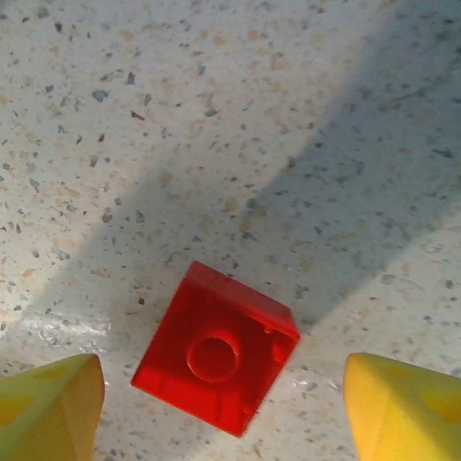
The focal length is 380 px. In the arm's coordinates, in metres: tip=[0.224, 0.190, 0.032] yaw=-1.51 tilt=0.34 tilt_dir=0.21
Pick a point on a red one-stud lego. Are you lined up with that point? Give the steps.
Red one-stud lego: at (216, 348)
Where the gripper would land: (223, 373)
Error right in the picture ~ -0.002 m
Error up in the picture ~ 0.007 m
Picture right, in the arm's axes = (cos(yaw), sin(yaw)) = (cos(-1.51), sin(-1.51)) = (0.061, -0.998)
Picture up, in the arm's axes = (-sin(yaw), cos(yaw)) = (0.998, 0.061)
Move = error right * picture right + error up * picture up = -0.002 * (0.061, -0.998) + 0.007 * (0.998, 0.061) = (0.007, 0.002) m
Target = tip + move = (0.224, 0.190) + (0.007, 0.002) = (0.231, 0.192) m
Length of the move = sqrt(0.007**2 + 0.002**2) = 0.007 m
Lined up (within 0.02 m)? 0.007 < 0.02, so yes
